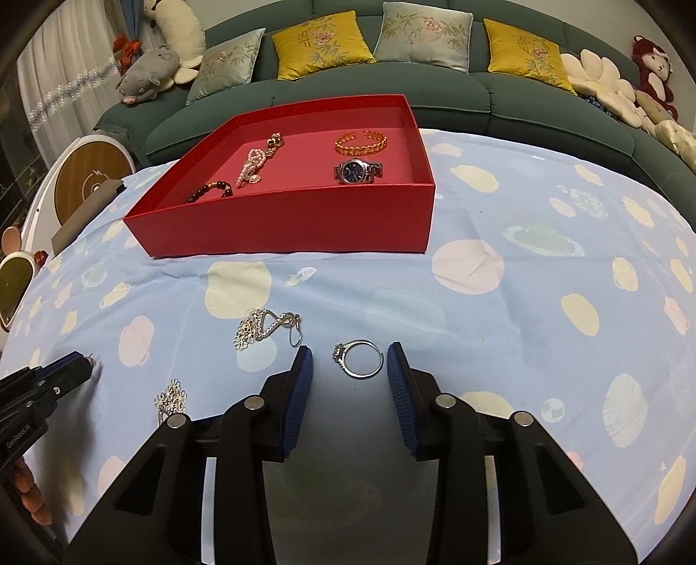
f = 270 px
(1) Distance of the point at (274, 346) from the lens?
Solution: Roughly 0.136 m.
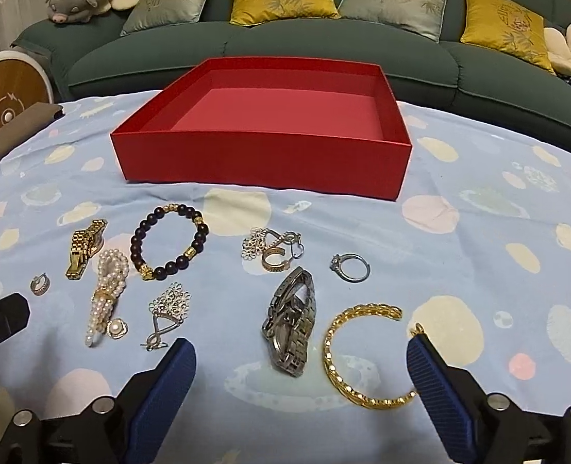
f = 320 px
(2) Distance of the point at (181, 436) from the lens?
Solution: Roughly 0.119 m.
